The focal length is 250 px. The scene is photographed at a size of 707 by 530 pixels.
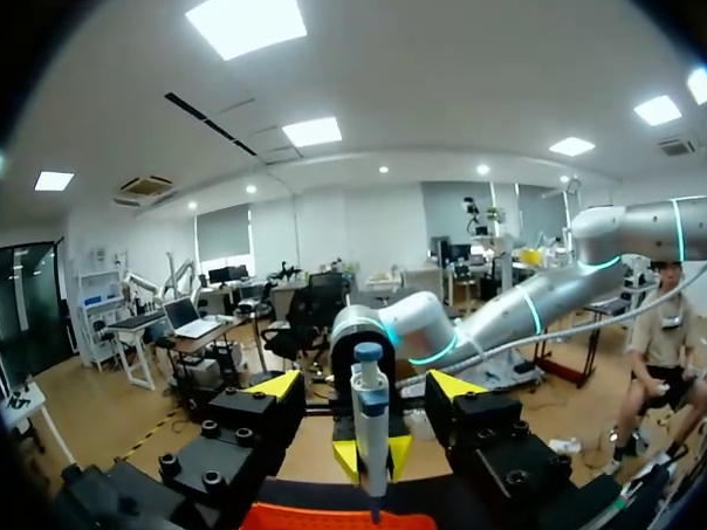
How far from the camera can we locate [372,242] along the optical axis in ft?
16.271

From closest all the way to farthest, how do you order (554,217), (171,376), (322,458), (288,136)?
(322,458) → (171,376) → (288,136) → (554,217)

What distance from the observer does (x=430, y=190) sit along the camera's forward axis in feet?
16.069

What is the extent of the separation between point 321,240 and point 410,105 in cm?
330.4

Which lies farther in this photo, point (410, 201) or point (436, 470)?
point (410, 201)

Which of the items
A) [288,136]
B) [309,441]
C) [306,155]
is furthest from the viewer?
[306,155]

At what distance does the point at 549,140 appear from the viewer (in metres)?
2.339

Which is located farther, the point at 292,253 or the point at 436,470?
the point at 292,253

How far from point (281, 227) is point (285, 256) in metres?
0.620

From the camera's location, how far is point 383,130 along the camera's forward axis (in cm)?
268.3

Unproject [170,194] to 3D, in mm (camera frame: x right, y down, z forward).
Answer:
(-3213, -1286, 3366)

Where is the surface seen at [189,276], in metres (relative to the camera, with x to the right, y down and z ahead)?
(-3.541, 0.193, 4.501)

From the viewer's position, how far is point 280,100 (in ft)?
5.886

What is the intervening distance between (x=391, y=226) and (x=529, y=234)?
3.335m

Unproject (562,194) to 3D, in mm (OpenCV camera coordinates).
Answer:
(5353, -1948, 4553)

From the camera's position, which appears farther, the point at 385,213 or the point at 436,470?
the point at 385,213

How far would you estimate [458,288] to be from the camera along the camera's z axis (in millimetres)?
4541

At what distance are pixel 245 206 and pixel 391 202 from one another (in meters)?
3.163

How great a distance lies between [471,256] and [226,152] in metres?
4.766

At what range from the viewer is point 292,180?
4.071 m

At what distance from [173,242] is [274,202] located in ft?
8.404

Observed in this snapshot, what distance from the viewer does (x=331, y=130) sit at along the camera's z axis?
98.20 inches

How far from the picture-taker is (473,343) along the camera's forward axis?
37.7 cm
